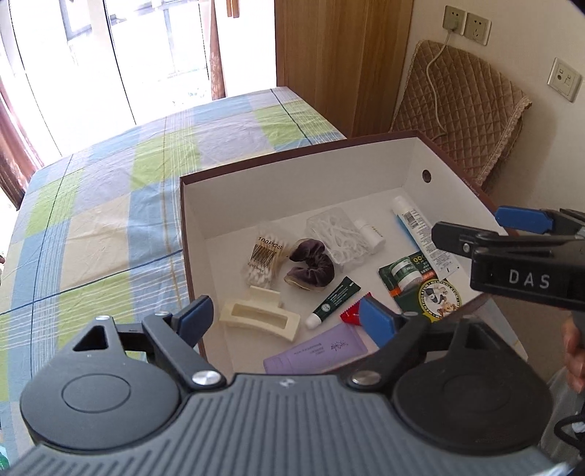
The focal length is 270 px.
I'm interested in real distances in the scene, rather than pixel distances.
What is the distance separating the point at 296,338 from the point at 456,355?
24.3 centimetres

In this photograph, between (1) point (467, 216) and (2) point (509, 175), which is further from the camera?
(2) point (509, 175)

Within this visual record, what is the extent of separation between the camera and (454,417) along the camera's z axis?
41mm

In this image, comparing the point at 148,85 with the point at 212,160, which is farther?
the point at 148,85

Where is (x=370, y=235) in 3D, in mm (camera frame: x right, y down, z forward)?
(110, 2, 348)

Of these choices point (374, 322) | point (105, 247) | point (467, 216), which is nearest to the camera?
point (374, 322)

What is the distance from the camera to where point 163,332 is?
0.079 meters

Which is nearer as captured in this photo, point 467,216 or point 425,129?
point 467,216

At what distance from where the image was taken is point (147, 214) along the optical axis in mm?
415

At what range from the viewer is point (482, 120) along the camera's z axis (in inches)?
21.64

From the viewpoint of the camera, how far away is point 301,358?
263 mm

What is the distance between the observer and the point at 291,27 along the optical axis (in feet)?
1.891

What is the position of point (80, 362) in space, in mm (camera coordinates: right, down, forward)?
(-60, 37, 55)

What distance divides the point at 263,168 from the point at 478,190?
0.890 feet

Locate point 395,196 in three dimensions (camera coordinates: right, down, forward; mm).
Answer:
(177, -62, 422)

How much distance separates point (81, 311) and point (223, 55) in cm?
131.1

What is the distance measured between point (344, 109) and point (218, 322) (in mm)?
830

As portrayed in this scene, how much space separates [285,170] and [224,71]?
48.63 inches

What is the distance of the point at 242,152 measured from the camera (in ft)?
1.675

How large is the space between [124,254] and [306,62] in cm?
68.5

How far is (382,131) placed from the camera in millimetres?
1011

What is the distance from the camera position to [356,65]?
0.739 m

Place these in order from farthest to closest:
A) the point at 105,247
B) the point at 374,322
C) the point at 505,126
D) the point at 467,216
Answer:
1. the point at 505,126
2. the point at 105,247
3. the point at 467,216
4. the point at 374,322
